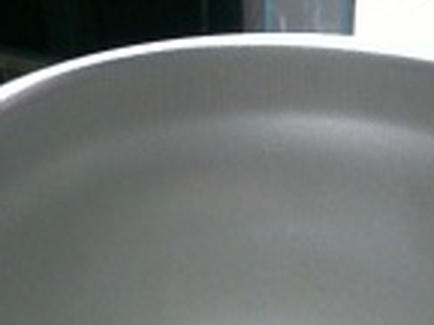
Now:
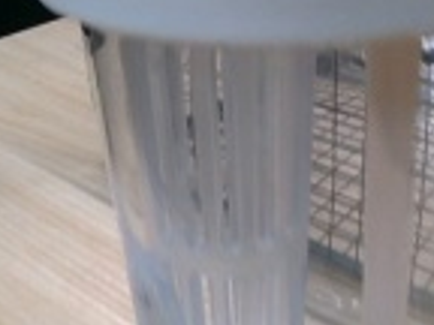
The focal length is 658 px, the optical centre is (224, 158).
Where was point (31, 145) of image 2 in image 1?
out of view
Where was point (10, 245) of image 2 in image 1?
out of view
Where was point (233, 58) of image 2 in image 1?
out of view
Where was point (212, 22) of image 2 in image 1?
out of view
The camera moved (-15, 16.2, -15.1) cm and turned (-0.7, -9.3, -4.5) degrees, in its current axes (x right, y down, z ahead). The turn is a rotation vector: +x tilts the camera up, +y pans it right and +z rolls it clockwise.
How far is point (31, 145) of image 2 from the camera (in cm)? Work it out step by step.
Match in image 1: out of view, so can't triangulate
Estimated depth ≈ 37.5 cm
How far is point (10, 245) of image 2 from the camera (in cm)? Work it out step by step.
Match in image 1: out of view, so can't triangulate
Estimated depth ≈ 29.5 cm
